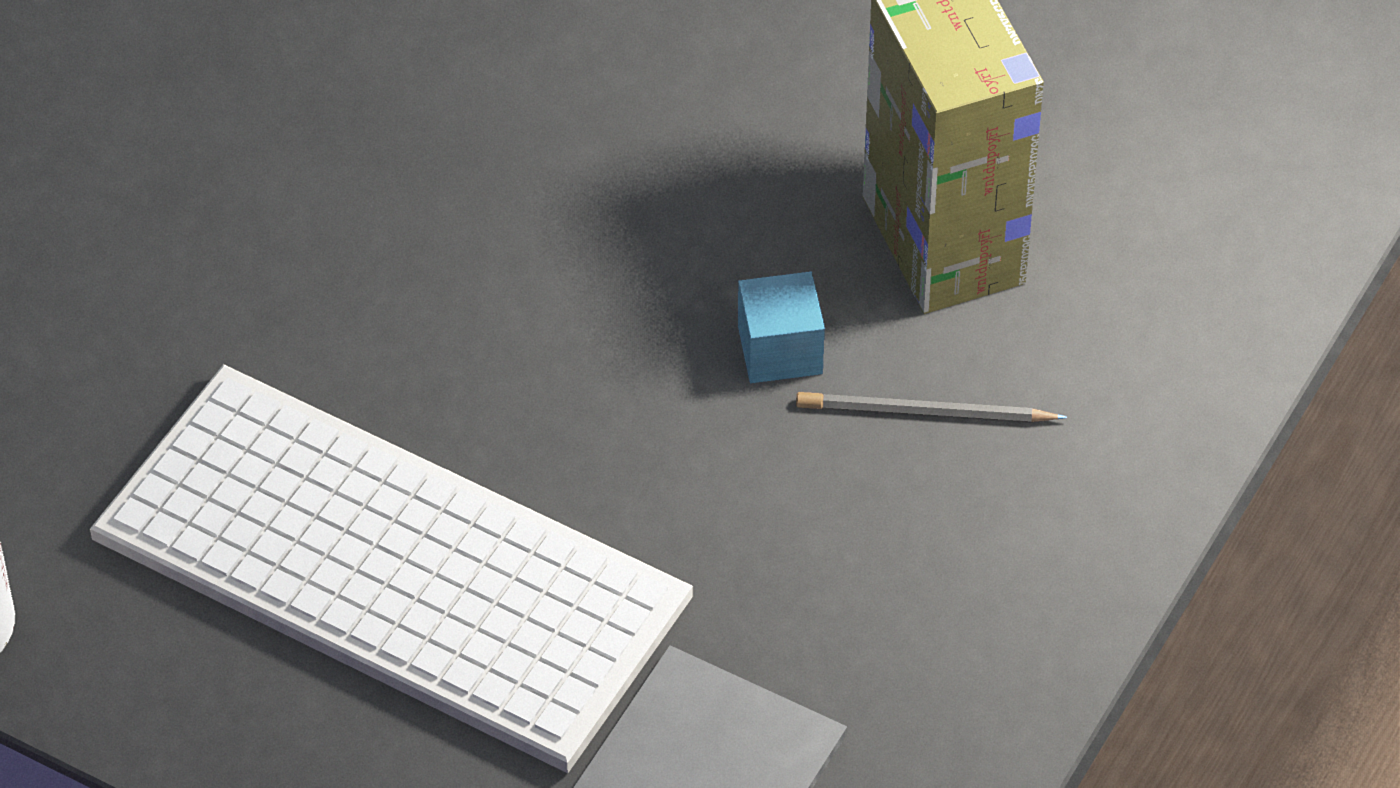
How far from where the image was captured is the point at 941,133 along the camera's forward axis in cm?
248.5

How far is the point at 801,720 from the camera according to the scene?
2.432m

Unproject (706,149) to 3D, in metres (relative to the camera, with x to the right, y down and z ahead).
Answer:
(0.004, -0.142, 2.682)

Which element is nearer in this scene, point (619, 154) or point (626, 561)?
point (626, 561)

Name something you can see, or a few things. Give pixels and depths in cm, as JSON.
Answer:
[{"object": "keyboard", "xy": [394, 566], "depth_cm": 248.0}, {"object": "cube", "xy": [780, 327], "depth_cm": 254.9}]

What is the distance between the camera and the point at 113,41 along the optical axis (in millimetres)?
2733

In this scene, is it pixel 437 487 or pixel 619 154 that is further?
pixel 619 154

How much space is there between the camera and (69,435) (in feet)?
8.383

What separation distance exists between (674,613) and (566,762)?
4.36 inches

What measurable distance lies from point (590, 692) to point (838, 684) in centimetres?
13.3

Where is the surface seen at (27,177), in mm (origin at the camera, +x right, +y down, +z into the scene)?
(-388, -125, 2669)

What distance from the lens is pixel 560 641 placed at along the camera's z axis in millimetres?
2451

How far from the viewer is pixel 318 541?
8.171 ft

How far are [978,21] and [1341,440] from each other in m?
0.998

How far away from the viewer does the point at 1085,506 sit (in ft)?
8.287

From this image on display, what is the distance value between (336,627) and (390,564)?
0.049 meters

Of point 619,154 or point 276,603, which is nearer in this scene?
point 276,603

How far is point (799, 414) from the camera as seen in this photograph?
2.564m
